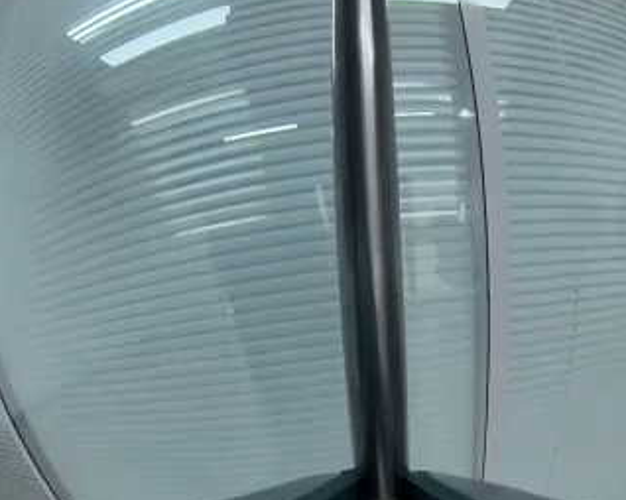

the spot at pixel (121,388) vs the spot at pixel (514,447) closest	spot at pixel (514,447)
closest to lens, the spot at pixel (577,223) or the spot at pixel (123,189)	spot at pixel (577,223)
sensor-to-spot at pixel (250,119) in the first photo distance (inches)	17
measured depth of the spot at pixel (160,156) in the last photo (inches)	18
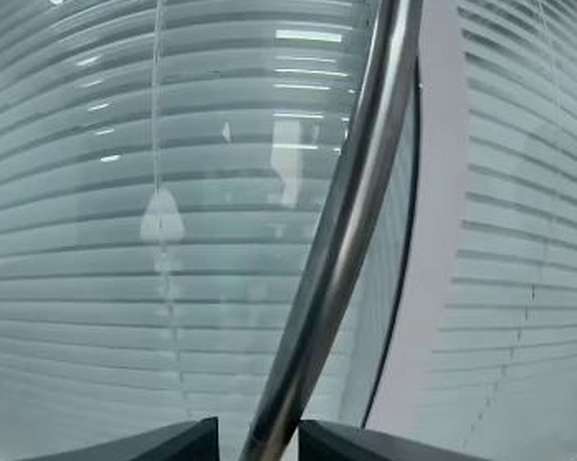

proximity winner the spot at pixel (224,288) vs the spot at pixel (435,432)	spot at pixel (224,288)
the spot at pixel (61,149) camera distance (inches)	6
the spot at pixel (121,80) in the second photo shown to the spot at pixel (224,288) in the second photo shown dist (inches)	7
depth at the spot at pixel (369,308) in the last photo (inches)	8
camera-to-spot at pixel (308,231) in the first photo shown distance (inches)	17
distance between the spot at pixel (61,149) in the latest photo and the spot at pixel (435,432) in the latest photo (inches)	19
